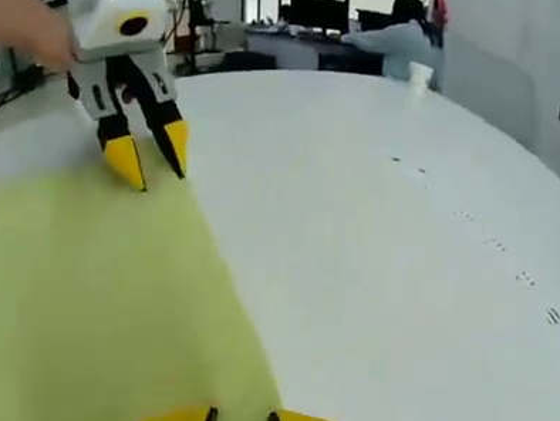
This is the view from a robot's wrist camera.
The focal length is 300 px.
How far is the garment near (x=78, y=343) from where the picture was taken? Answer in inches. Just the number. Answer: 5
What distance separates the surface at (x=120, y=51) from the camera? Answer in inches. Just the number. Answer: 8
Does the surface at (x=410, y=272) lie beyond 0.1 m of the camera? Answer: yep
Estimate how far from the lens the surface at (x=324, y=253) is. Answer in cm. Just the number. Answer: 19
